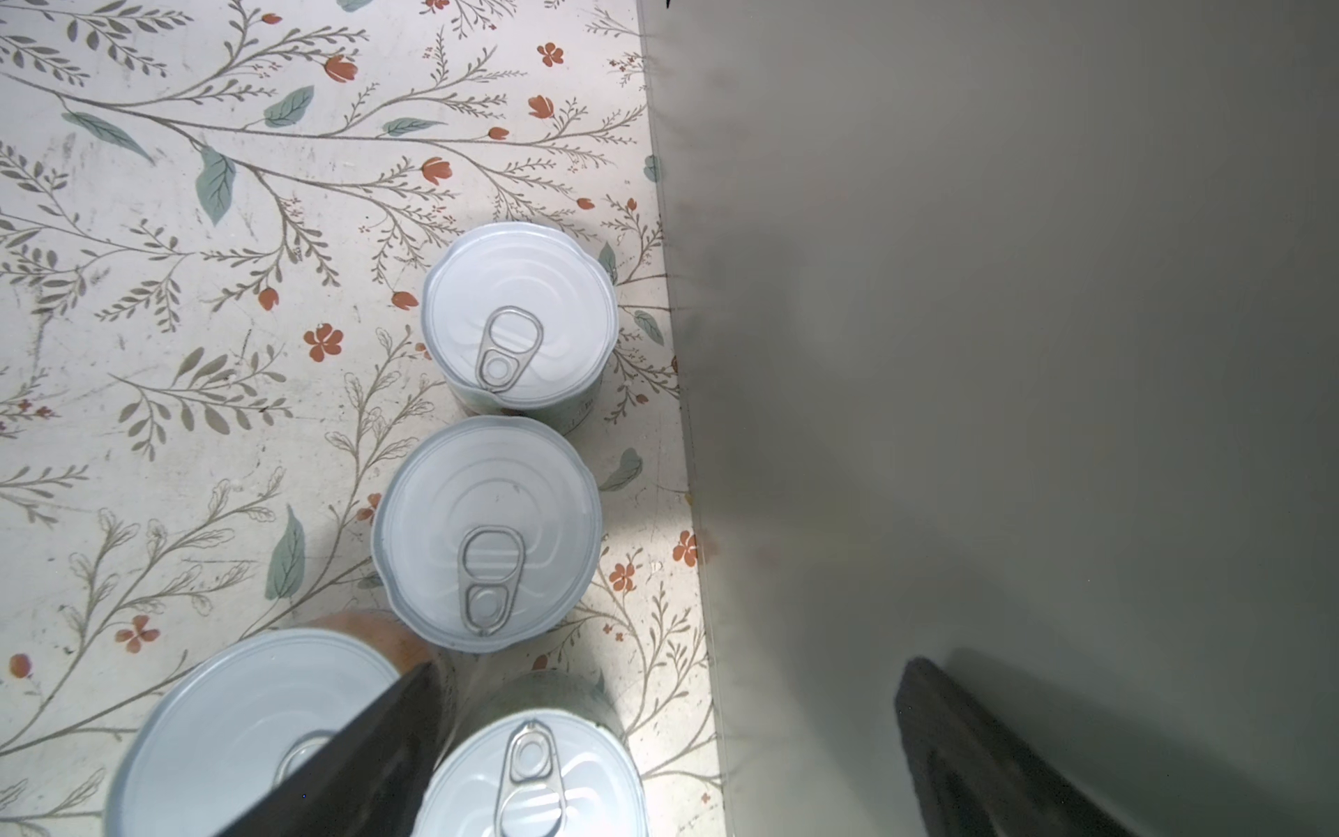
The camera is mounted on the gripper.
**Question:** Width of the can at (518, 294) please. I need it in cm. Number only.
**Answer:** 7.4

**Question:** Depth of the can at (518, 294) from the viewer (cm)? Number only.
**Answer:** 18.8

